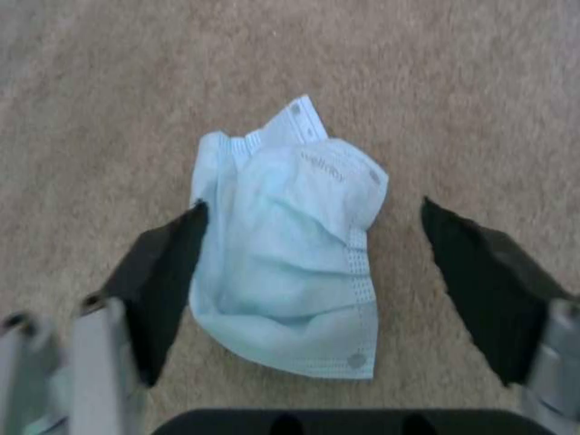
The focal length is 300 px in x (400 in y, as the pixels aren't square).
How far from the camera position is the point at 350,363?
0.131m

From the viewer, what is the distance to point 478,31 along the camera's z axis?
0.522ft

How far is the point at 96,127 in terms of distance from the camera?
0.223 metres

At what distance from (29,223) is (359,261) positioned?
0.781 ft

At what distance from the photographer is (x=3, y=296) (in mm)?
202

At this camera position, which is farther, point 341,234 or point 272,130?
point 272,130

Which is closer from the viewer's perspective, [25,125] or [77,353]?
[77,353]

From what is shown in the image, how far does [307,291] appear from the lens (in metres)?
0.134

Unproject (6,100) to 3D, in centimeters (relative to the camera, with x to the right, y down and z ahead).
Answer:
(-25.4, -7.6, 26.2)

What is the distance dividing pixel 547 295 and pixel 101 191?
23.8 centimetres

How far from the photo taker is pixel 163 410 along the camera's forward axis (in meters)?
0.153

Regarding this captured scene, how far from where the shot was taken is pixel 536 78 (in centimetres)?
14.5

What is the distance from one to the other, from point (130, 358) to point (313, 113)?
130 millimetres

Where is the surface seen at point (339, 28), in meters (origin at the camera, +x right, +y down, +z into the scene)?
(0.030, -0.087, 0.184)

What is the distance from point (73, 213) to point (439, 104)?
0.792 ft

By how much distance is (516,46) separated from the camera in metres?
0.152

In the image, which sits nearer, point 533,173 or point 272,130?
point 533,173
